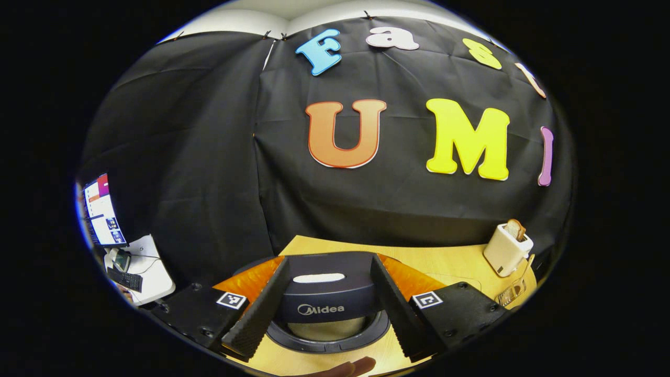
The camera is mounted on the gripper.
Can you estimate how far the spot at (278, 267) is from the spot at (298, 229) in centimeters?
65.1 cm
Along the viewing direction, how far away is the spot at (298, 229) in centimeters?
74.0 cm
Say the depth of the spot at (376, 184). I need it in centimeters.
55.6 cm
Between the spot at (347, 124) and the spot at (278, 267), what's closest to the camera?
the spot at (278, 267)
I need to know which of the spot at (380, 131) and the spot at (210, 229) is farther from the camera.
the spot at (210, 229)
